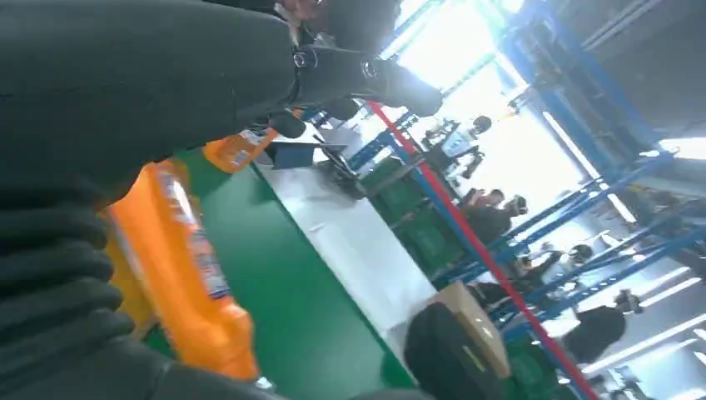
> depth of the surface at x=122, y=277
approximately 0.36 m
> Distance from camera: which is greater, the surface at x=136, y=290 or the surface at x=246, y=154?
the surface at x=246, y=154
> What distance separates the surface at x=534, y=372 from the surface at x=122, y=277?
approximately 2.39 m
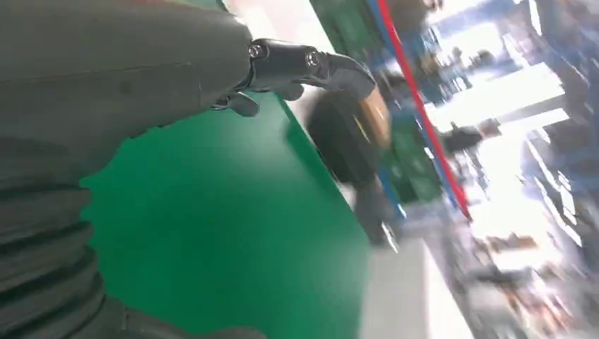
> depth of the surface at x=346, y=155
approximately 0.78 m
